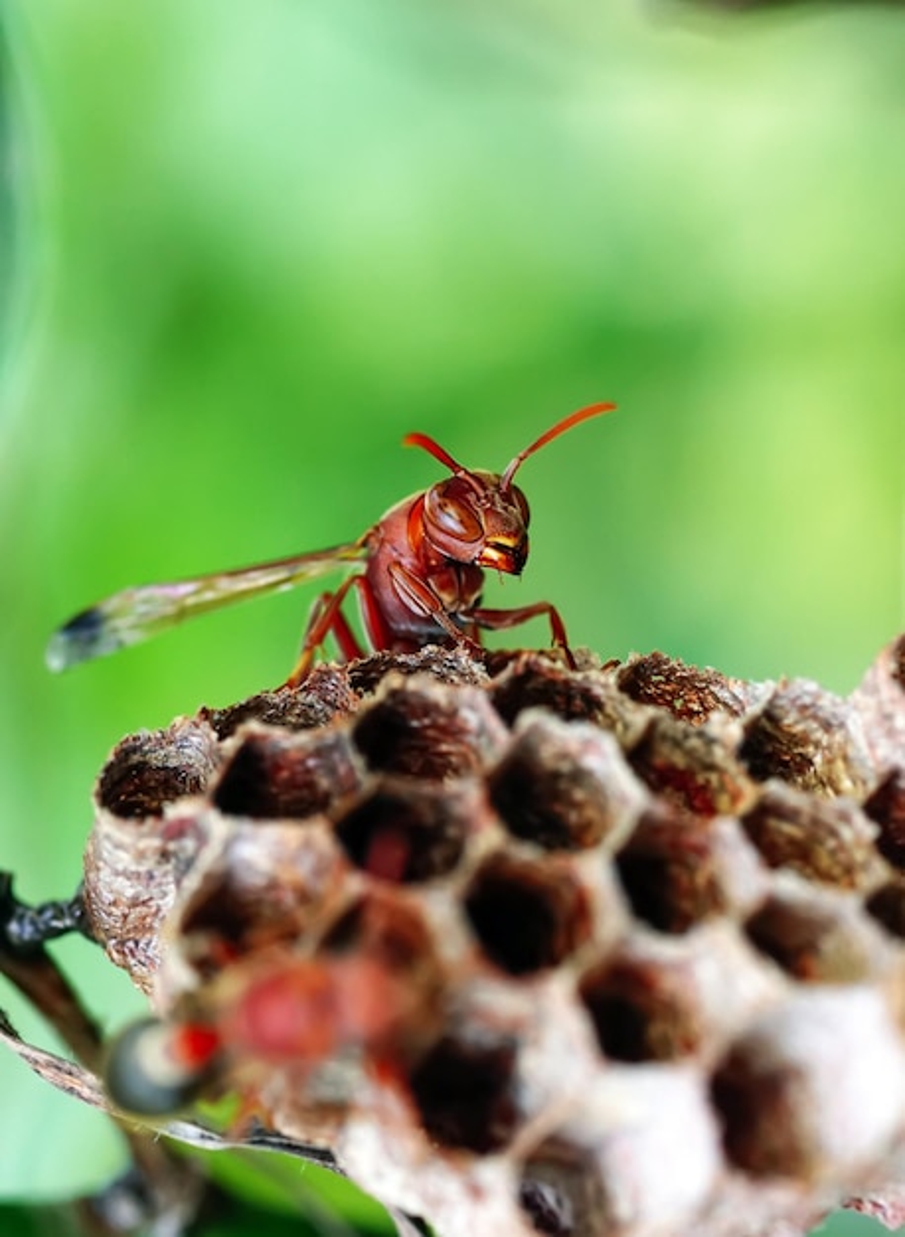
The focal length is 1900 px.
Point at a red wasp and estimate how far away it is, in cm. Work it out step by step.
Pixel: (388, 581)
Opposite edges: (48, 653), (609, 408)
Span in pixels = √((609 − 48)² + (653 − 408)²) = 612 px
True span ≈ 2.3 cm
Distance from the camera = focal length × true span ÷ span in pixels = 1900 × 2.3 ÷ 612 = 7.1 cm
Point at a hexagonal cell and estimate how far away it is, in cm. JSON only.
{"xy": [502, 1062], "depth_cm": 5.3}
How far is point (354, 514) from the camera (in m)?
0.093
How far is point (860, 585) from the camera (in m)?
0.094
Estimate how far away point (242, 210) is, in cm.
9.5
